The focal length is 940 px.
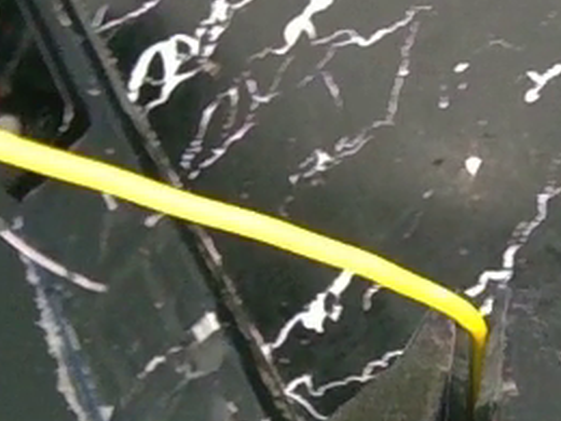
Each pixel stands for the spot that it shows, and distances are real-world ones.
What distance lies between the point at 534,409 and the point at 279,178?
10.12 inches

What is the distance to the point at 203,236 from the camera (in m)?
0.362

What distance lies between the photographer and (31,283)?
1.372 feet

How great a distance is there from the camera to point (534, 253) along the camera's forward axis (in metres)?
0.272

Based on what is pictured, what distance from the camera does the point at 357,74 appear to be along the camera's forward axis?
33.3 centimetres

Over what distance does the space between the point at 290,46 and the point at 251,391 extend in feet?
0.411

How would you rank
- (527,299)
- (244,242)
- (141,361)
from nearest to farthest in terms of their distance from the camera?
(527,299)
(244,242)
(141,361)

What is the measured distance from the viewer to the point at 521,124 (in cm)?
28.5

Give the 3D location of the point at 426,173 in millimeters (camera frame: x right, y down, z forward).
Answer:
(47, -12, 304)

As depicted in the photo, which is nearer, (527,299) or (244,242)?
(527,299)

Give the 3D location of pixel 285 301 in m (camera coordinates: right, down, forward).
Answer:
(0.003, 0.031, 0.329)

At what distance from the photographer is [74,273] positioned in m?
0.405

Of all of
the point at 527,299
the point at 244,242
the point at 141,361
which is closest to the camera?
the point at 527,299

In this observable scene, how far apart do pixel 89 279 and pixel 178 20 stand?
0.109 meters

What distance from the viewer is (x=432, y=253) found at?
29.5 centimetres

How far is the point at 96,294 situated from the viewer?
39.5 cm

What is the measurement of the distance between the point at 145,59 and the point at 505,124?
0.572 ft

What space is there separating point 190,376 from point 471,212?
0.402 feet

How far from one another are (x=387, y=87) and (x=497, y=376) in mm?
230

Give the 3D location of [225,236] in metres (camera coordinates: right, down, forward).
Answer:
(-0.018, 0.009, 0.354)

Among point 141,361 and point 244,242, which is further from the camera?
point 141,361

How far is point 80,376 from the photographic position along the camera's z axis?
38.6 cm
